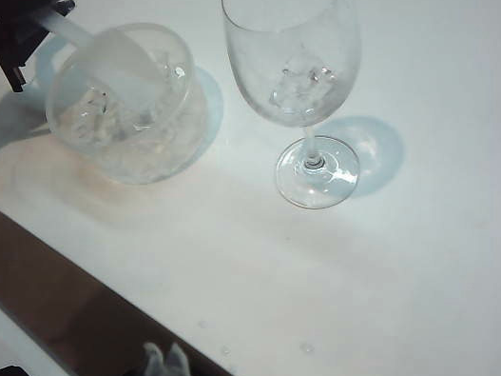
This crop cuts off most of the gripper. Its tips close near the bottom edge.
For the fingertips to be even with the tub at (x=125, y=106), the arm must advance 37 centimeters.
To bring the tool in line with the tub at (x=125, y=106), nudge it left.
